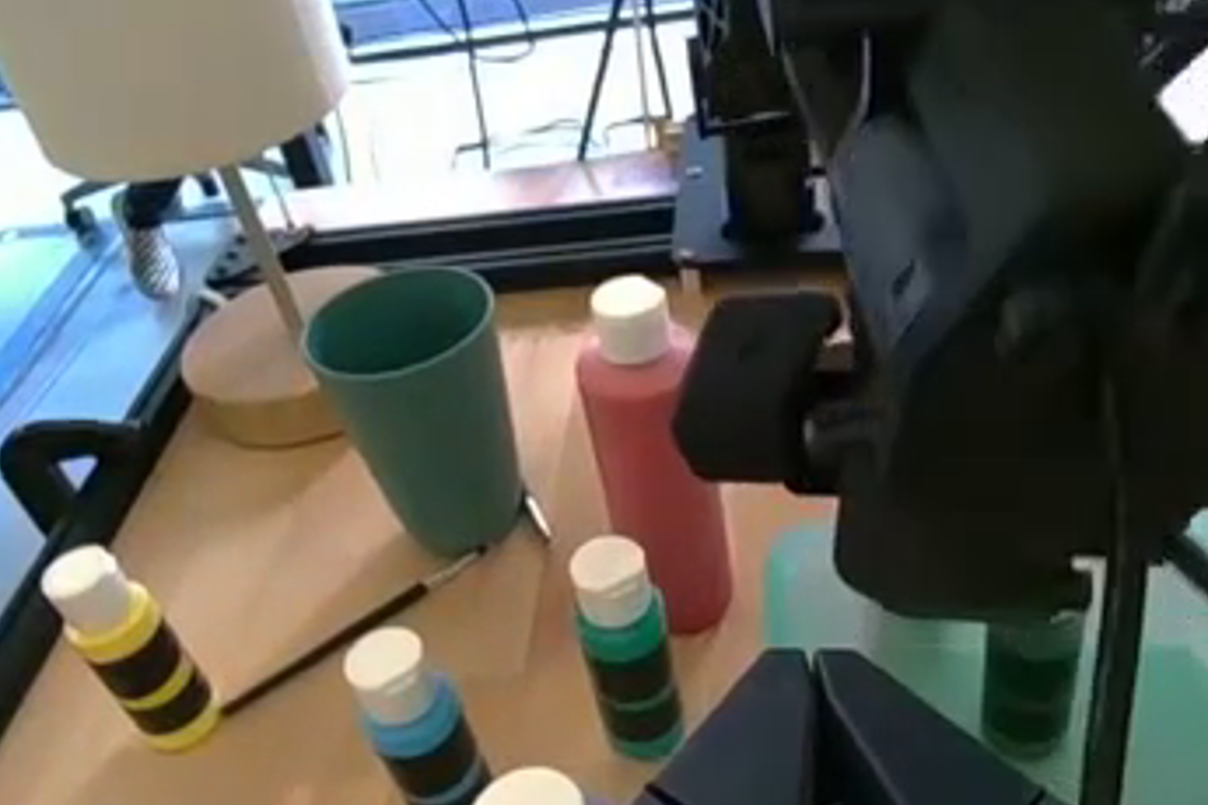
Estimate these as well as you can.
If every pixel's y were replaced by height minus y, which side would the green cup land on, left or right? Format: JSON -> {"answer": "left"}
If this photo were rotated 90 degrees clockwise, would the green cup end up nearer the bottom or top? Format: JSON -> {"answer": "top"}
